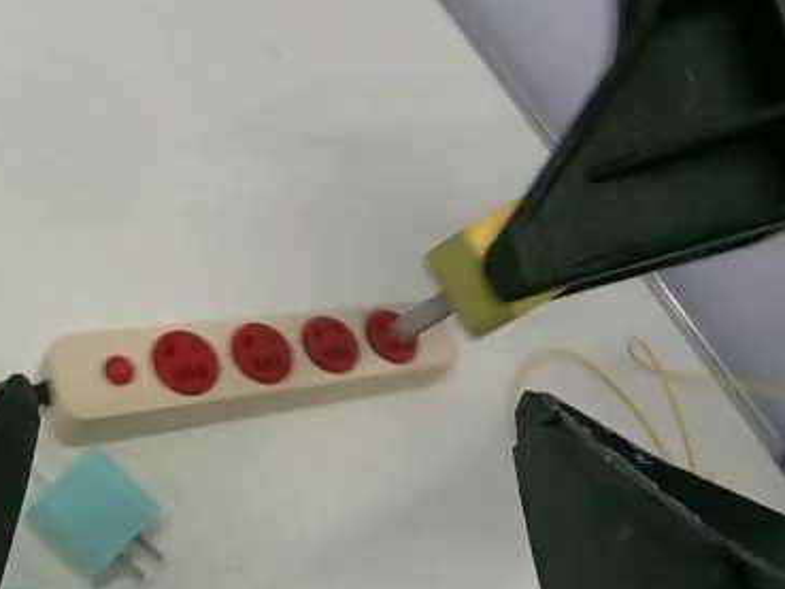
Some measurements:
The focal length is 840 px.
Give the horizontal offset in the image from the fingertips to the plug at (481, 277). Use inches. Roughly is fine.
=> right by 2 in
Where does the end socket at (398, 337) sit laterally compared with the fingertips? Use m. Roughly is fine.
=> right by 0.06 m
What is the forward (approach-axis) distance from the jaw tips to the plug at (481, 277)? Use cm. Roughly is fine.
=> approx. 6 cm
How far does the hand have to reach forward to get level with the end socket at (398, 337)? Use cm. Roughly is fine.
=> approx. 22 cm
